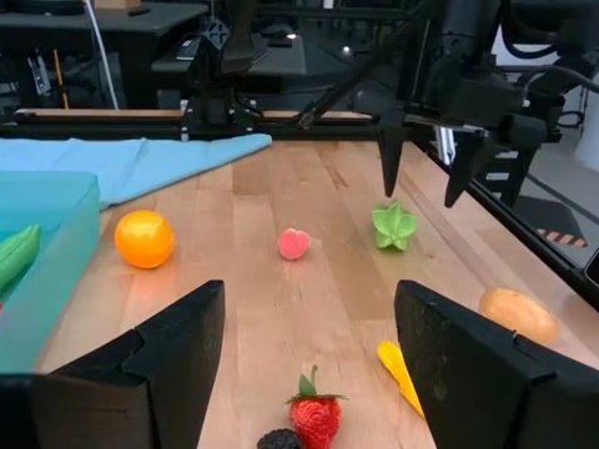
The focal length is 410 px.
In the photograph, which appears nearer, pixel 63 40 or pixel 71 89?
pixel 63 40

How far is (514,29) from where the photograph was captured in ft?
1.178

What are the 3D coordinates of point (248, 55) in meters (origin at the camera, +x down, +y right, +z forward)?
(-0.260, -0.078, 0.619)

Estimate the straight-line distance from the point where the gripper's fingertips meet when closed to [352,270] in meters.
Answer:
0.304

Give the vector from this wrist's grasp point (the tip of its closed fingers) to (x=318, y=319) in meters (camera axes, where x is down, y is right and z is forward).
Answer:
(0.061, 0.012, 0.236)

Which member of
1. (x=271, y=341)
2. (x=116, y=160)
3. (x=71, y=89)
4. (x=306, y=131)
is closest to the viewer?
(x=271, y=341)

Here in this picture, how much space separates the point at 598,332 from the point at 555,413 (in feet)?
1.274

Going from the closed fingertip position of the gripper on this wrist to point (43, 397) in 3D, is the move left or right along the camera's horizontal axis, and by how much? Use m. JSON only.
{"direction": "left", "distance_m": 0.027}

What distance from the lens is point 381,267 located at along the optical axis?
1.369ft

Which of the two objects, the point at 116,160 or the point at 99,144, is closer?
the point at 116,160

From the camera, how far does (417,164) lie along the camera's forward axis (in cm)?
66.6

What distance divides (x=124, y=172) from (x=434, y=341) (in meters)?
0.549

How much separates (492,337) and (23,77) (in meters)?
2.233

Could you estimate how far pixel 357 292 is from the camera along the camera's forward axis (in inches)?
15.00

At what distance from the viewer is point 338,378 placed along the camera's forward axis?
296mm

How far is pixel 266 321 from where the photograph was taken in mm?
339

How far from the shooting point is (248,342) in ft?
1.040

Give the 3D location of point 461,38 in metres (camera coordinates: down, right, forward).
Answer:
(-0.171, 0.147, 0.378)

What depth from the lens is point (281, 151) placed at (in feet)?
2.195

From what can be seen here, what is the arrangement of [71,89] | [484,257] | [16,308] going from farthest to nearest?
1. [71,89]
2. [484,257]
3. [16,308]

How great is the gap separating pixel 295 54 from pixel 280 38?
0.789 ft

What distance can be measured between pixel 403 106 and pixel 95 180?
0.311m

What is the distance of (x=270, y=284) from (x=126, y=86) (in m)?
0.788

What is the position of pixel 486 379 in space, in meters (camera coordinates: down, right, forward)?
(0.026, 0.031, 0.068)

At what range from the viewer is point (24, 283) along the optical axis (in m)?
0.256

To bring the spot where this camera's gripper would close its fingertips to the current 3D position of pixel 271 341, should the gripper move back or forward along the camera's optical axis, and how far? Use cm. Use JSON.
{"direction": "forward", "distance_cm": 21.1}

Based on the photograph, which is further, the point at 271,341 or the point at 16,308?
the point at 271,341
